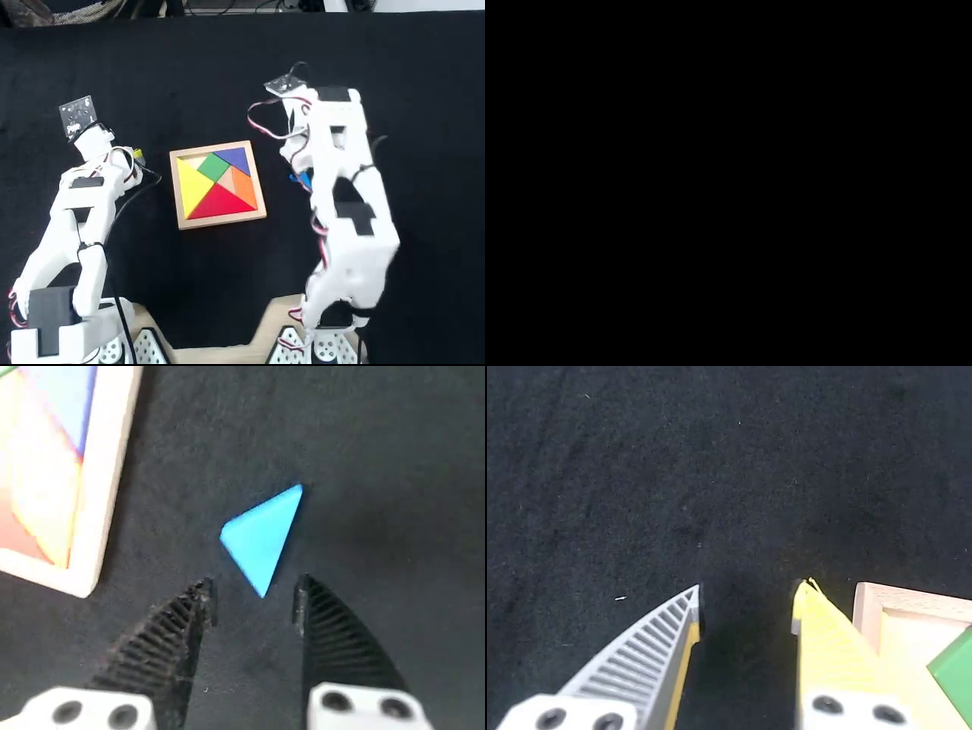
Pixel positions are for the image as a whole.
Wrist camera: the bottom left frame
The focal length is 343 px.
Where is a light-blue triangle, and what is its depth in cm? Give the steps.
Position in the image: (261, 537)
Edge pixels: (228, 521), (285, 542)
Size in the image = sqrt((285 - 228)**2 + (542 - 521)**2) = 61 px
True size ~ 2.4 cm
Depth = focal length * true size / size in the image = 343 * 2.4 / 61 = 13.5 cm
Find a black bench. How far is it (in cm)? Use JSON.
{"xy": [394, 457], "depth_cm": 12.8}
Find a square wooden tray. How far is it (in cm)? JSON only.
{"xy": [106, 480], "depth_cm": 13.2}
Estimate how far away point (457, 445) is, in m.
0.125
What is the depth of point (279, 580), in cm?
15.7
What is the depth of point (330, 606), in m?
0.110
